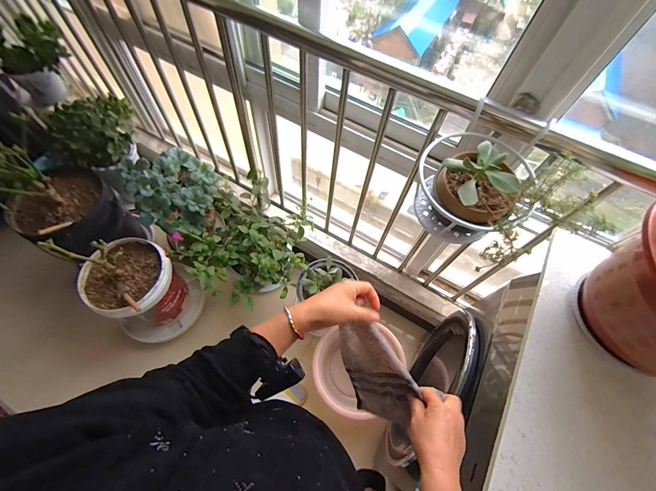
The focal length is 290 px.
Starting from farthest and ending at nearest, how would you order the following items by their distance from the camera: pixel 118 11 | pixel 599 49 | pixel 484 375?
1. pixel 118 11
2. pixel 484 375
3. pixel 599 49

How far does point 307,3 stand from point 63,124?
1216mm

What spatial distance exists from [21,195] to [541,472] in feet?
5.635

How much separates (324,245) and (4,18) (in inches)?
70.08

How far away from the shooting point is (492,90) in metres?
0.649

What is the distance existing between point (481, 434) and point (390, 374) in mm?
284

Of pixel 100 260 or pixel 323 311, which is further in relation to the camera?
pixel 100 260

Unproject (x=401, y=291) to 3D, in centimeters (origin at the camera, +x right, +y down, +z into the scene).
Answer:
(33.2, 21.1, 132.2)

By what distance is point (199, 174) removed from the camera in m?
1.305

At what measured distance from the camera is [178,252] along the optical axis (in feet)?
3.573

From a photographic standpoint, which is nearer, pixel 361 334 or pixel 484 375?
pixel 361 334

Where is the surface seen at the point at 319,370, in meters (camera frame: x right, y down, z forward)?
(-0.035, 0.531, 1.244)

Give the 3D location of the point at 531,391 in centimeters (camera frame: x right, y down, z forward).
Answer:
(36.2, 26.1, 52.1)

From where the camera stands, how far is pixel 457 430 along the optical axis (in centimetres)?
40.9

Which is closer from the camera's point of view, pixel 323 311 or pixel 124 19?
pixel 323 311

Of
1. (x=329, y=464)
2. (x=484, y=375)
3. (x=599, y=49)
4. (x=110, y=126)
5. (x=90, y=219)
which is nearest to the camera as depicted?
(x=329, y=464)

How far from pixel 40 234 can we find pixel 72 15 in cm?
80.9

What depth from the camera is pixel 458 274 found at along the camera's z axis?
3.830 feet

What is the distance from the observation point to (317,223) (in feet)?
3.991

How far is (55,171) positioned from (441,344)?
65.46 inches

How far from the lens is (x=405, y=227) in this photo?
121.7 centimetres

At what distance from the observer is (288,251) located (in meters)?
1.329

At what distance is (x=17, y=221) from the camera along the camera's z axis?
1155mm
